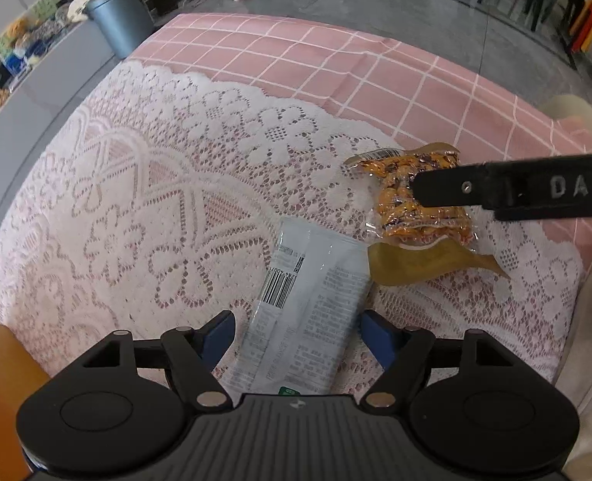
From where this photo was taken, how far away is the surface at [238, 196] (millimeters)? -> 197 mm.
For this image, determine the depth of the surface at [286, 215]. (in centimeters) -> 19 cm.
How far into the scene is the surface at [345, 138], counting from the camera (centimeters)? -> 21 cm.
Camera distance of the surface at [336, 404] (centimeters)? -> 6 cm.
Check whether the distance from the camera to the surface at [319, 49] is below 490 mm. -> Yes.
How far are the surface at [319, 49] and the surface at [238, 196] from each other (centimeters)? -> 19 cm.
